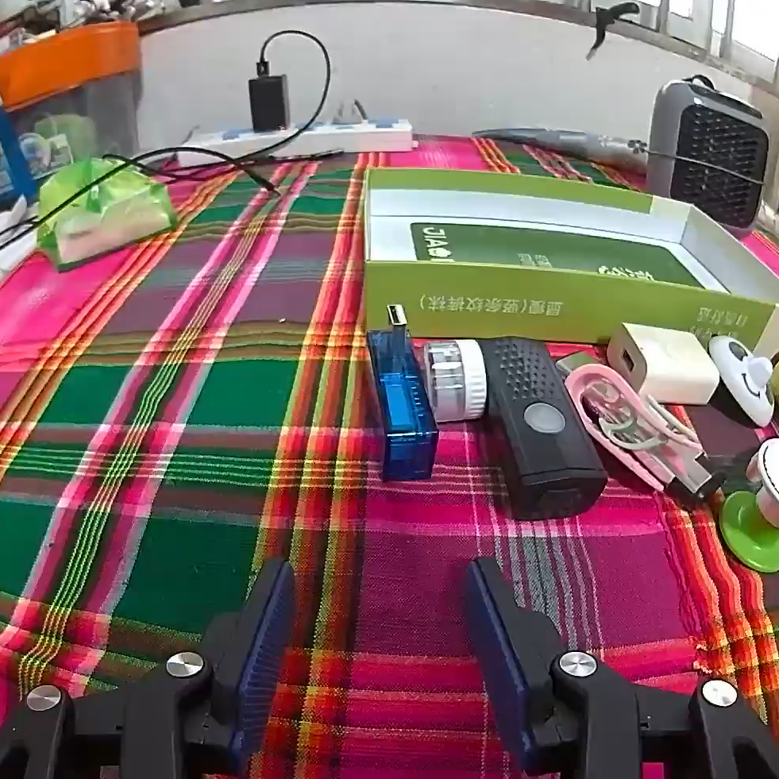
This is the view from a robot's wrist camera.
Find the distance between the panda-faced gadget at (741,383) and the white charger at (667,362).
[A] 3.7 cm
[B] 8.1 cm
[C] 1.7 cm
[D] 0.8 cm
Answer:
A
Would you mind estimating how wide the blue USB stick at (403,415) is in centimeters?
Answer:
1.4 cm
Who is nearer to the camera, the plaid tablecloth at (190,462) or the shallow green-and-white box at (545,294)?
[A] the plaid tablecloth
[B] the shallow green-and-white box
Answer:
A
